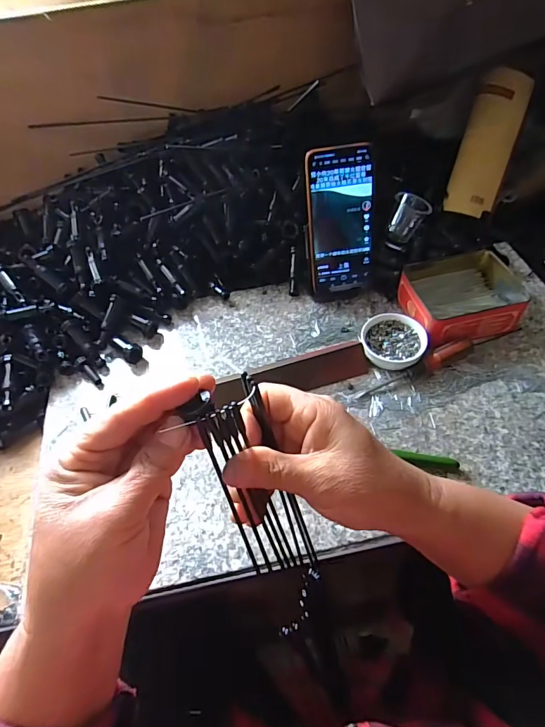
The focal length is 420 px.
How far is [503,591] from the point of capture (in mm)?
248

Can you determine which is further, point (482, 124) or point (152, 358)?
point (482, 124)

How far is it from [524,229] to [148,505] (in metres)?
0.694

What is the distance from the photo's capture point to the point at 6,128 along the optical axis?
60.4 cm

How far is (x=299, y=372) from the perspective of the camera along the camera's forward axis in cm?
48.7

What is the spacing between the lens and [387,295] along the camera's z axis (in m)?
0.559

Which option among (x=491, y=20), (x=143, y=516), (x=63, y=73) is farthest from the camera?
(x=63, y=73)

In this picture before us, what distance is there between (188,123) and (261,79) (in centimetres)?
12.6

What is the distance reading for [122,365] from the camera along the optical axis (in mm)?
533

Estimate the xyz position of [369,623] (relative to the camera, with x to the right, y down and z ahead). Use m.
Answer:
(0.223, 0.599, 0.960)

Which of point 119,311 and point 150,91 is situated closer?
point 119,311

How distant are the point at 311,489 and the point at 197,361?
319mm

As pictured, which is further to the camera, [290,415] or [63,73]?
[63,73]

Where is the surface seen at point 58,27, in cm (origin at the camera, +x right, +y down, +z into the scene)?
(-27.8, -43.8, 54.9)

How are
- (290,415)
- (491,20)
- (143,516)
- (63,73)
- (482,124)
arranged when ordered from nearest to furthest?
(143,516)
(290,415)
(491,20)
(63,73)
(482,124)

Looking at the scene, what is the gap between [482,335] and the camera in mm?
495

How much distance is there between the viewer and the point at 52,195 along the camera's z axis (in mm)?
625

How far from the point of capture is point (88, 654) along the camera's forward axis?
0.199 metres

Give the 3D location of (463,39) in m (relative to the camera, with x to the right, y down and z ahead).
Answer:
(0.241, -0.408, 0.533)

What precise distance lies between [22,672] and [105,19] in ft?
2.317

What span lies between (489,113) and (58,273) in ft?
2.177

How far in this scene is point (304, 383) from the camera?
1.567ft

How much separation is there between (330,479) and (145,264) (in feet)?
1.440
